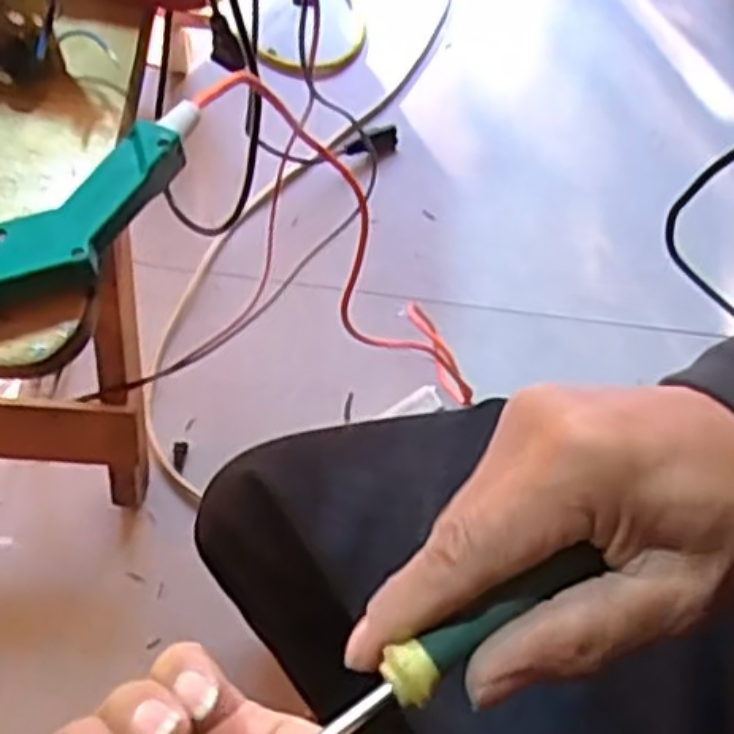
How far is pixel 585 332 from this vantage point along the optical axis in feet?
3.115

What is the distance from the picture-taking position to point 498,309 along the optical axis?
3.121 feet

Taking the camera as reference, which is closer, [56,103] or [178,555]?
[56,103]

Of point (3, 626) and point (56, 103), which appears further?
point (3, 626)

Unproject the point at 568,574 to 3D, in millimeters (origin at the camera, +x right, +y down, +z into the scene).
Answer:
(59, 60, 281)

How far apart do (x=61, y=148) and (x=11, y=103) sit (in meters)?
0.030

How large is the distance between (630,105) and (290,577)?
71.9 centimetres

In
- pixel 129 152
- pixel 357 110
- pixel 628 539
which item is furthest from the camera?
pixel 357 110

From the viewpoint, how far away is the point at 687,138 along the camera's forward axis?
40.79 inches

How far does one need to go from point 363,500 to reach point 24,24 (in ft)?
1.054

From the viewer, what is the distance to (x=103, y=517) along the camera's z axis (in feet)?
2.847

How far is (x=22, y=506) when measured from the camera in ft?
2.852

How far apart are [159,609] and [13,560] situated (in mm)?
137

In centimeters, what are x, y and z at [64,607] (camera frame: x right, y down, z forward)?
(-26.1, 20.5, 84.4)

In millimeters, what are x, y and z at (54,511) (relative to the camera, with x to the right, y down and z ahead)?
(-280, 127, 867)

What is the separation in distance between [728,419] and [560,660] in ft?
0.300

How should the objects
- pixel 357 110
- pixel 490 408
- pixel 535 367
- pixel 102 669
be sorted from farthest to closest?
pixel 357 110, pixel 535 367, pixel 102 669, pixel 490 408

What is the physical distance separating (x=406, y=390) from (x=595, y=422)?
60.8 cm

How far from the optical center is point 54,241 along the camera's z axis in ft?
1.098

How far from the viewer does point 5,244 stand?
0.335 meters

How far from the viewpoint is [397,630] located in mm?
282

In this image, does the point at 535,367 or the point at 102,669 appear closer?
the point at 102,669

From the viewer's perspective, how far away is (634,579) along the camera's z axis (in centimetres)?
27.6
